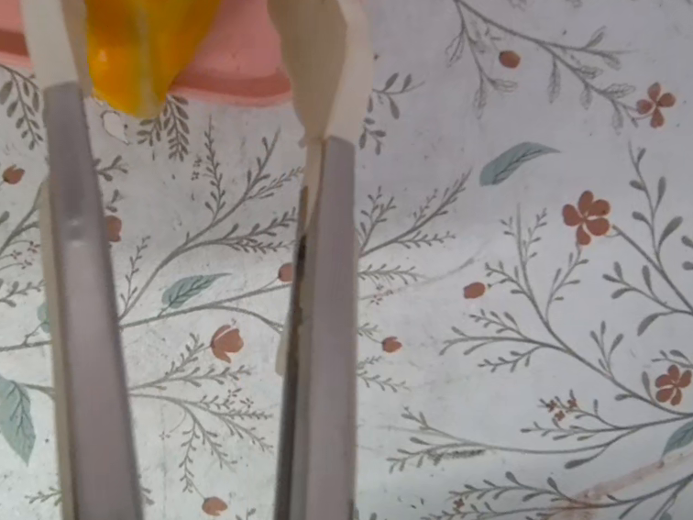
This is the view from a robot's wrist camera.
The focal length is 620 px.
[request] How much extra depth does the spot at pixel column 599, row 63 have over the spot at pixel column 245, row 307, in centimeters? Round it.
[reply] 4
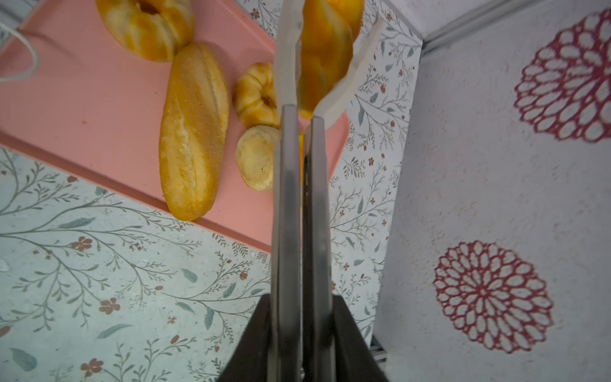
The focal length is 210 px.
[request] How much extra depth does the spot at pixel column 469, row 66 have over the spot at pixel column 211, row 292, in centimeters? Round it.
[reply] 19
